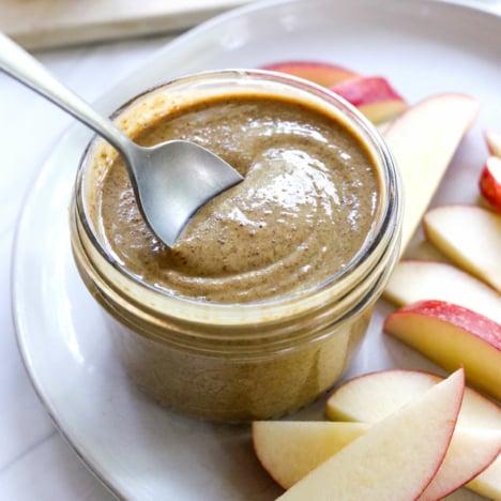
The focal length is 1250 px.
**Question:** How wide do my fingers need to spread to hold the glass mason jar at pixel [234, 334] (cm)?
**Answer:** 7.7

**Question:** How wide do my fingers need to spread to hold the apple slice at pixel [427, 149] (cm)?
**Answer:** 2.0

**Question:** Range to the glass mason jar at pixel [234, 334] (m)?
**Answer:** 0.263

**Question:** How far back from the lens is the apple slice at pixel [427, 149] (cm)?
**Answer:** 34.4

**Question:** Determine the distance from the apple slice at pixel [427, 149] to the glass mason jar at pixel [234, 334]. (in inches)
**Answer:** 4.2

